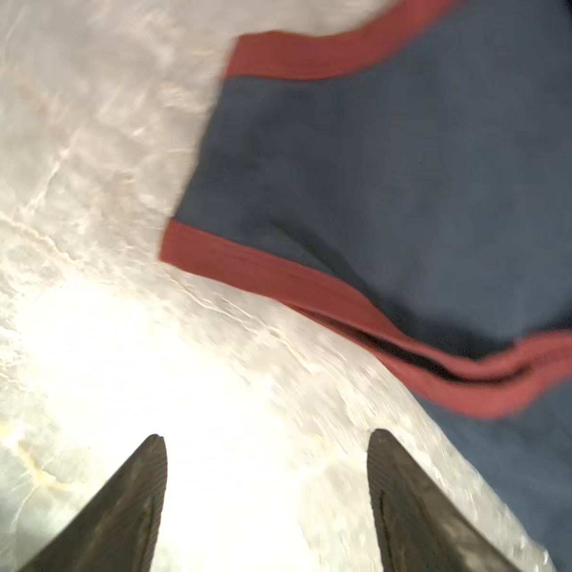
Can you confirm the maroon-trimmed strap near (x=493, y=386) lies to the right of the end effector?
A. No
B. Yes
B
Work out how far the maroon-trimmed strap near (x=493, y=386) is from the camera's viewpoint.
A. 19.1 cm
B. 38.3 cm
A
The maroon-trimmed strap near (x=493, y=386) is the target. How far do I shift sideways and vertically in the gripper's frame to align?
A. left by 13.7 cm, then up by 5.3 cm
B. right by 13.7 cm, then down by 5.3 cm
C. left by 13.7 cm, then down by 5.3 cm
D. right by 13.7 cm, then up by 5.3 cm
B
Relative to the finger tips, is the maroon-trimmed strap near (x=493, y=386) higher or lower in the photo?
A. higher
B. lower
A
